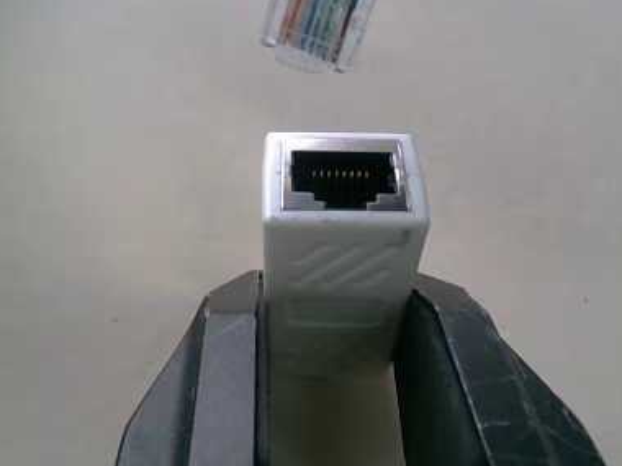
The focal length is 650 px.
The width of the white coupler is 20 millimetres.
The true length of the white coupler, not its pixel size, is 36 millimetres.
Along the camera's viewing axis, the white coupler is 82 millimetres out.
